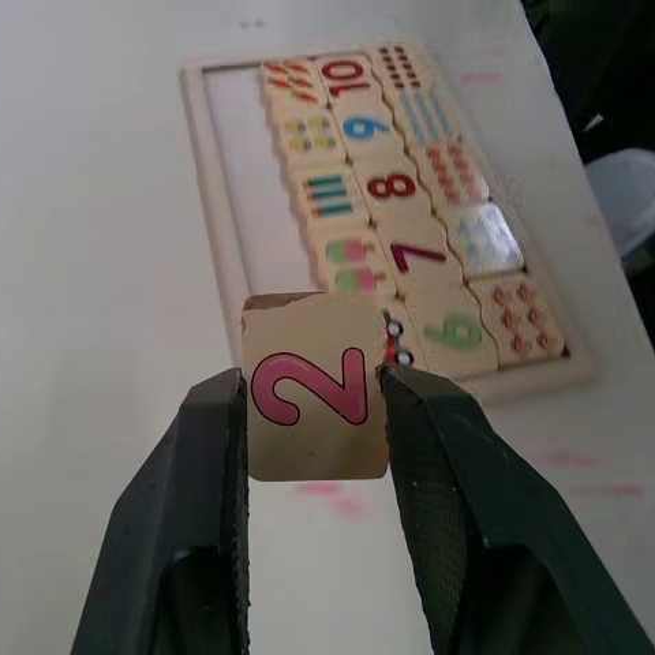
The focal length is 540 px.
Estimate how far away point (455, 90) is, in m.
0.272
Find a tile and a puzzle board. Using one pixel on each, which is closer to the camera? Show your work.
Tile: at (516, 314), depth ~ 20.7 cm
Puzzle board: at (347, 180), depth ~ 23.6 cm
Comparison: 20.7 < 23.6
Closer to the camera: tile
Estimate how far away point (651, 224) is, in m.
0.372
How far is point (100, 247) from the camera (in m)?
0.219
